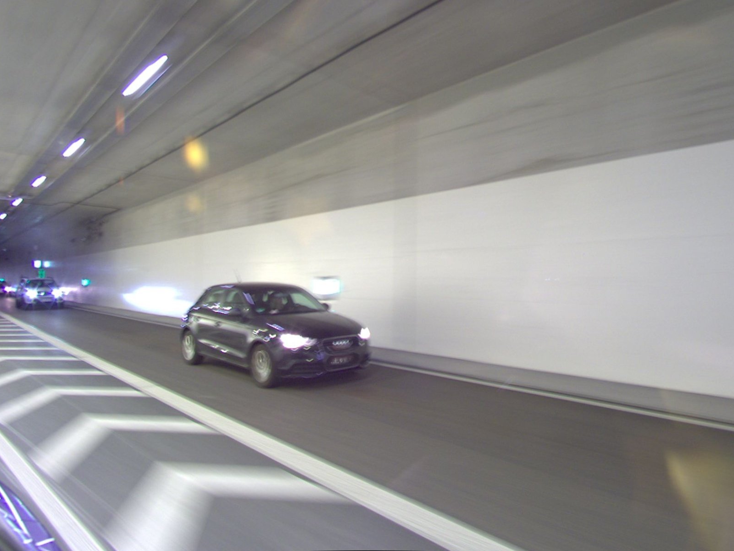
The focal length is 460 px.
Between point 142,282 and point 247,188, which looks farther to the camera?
point 142,282

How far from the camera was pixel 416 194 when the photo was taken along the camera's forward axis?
8903 millimetres

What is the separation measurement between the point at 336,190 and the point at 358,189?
79 centimetres

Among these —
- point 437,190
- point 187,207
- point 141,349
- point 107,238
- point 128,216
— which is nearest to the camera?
point 437,190

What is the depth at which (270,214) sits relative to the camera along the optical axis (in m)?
12.8

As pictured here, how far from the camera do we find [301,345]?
688 cm

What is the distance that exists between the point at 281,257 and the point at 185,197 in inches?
288

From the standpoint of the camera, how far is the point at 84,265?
95.5 ft

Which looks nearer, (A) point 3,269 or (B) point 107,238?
(B) point 107,238

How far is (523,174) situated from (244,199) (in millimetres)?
9171

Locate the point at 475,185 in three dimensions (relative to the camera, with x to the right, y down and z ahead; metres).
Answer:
(1.88, -1.52, 7.94)

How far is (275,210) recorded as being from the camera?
12.7 metres

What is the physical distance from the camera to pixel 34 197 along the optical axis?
18.4 m

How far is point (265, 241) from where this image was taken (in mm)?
13017

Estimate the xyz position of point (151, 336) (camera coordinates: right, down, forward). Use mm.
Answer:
(-6637, 1826, 14115)

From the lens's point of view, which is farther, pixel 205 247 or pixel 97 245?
pixel 97 245

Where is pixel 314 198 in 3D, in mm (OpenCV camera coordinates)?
(-1309, -1856, 11340)

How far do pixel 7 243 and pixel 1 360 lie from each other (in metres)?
35.8

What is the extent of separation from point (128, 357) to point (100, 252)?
1910 centimetres

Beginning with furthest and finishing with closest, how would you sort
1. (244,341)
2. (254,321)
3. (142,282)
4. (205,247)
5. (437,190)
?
1. (142,282)
2. (205,247)
3. (437,190)
4. (254,321)
5. (244,341)

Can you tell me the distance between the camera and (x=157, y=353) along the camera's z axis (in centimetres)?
1080

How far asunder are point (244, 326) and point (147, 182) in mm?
10803

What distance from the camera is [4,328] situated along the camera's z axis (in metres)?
17.8
